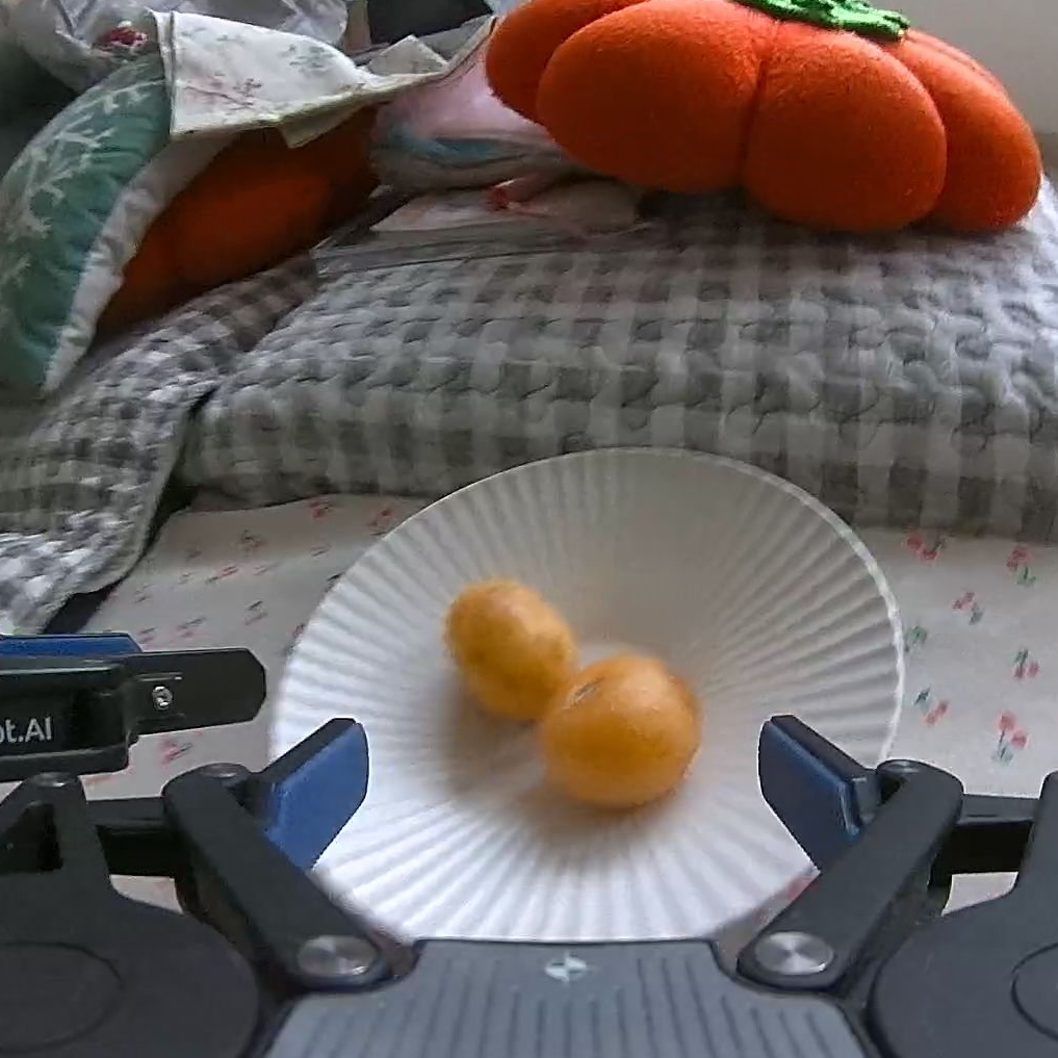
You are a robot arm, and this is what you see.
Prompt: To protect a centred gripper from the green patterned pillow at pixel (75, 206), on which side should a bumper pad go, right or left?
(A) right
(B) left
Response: B

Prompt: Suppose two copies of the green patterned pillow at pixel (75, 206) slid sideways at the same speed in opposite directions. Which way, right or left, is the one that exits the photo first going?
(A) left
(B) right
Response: A

